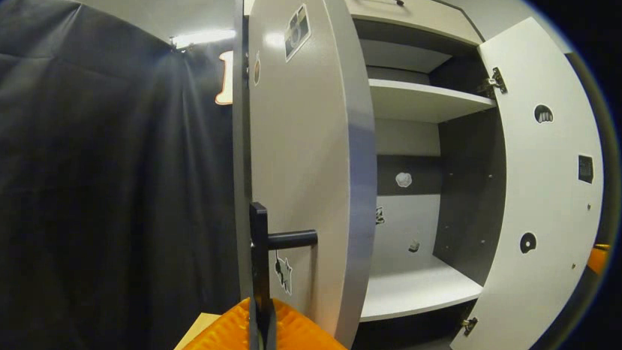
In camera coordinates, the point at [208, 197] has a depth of 83 cm.
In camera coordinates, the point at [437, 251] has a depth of 53 cm.
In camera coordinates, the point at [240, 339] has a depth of 8 cm.
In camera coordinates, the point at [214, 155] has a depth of 84 cm.
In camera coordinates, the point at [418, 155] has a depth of 57 cm.
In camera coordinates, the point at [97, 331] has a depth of 33 cm.
